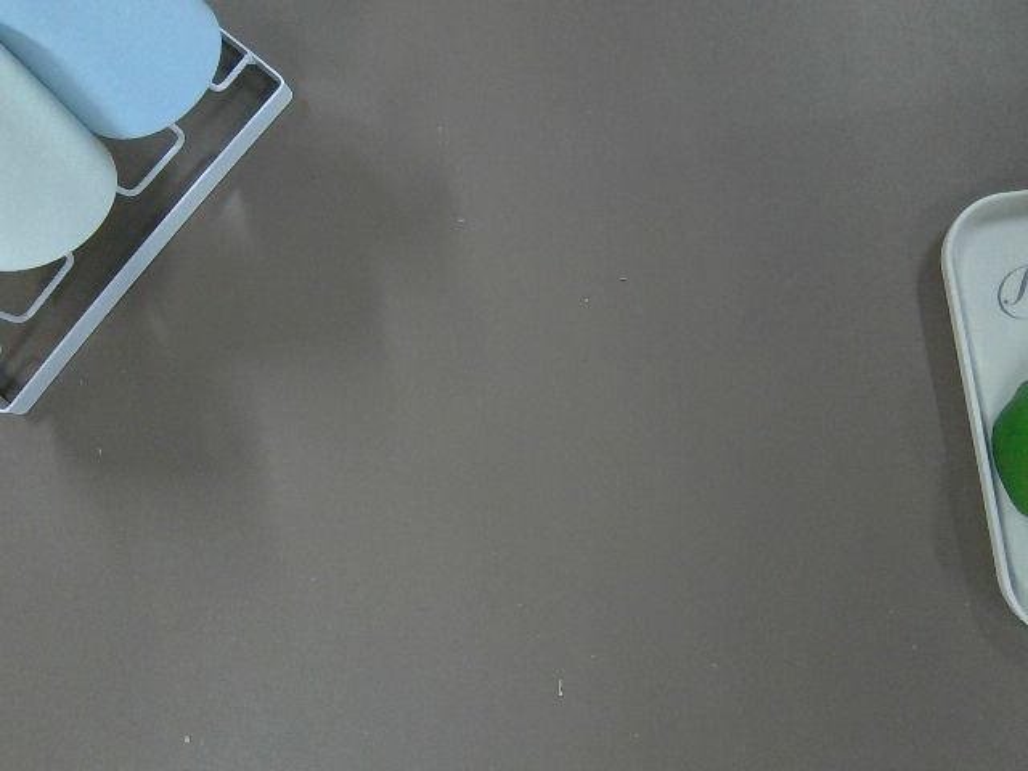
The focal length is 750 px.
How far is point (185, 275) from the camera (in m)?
0.396
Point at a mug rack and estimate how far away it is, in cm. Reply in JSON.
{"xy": [159, 240], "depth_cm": 39.3}
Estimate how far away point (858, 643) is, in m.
0.363
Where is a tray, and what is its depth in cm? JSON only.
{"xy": [962, 355], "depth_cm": 36.3}
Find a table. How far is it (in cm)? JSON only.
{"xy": [562, 481], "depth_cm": 37.7}
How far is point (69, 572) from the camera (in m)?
0.382
